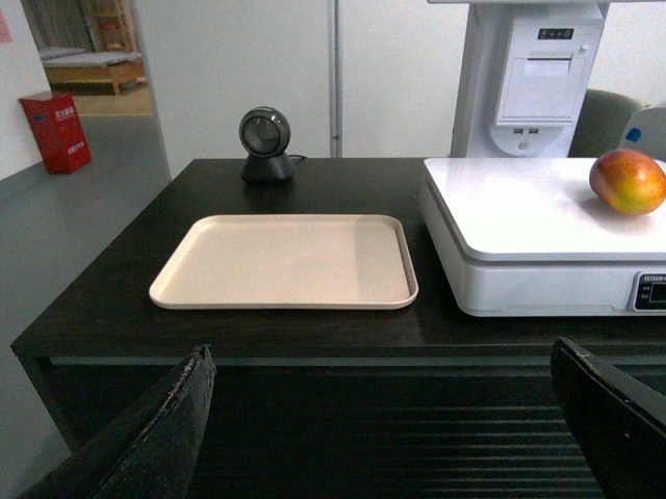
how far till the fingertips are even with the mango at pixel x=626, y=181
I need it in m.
~0.326 m
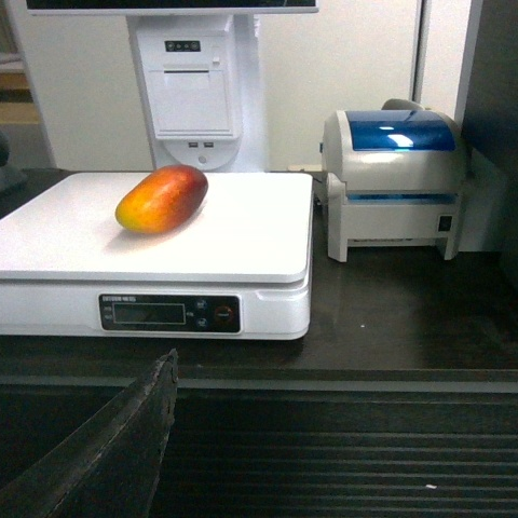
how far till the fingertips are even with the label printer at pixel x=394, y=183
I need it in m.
~0.429 m
